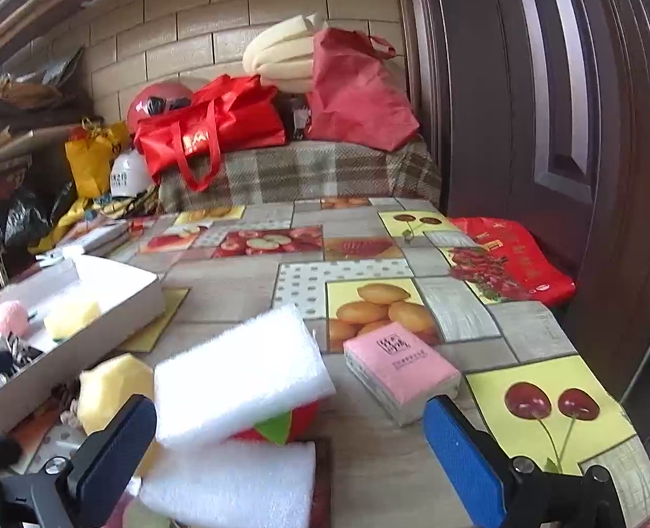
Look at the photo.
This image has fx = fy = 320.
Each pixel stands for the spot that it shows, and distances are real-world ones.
Distance from point (366, 43) to point (150, 158)?

0.678 m

What depth would a depth sensor at the camera report for point (247, 288)?

0.352 m

Work out how far point (366, 43) is from the camera's viewpoint.

0.749 m

Tell me whether point (119, 438) is closer to the camera than point (442, 54).

Yes

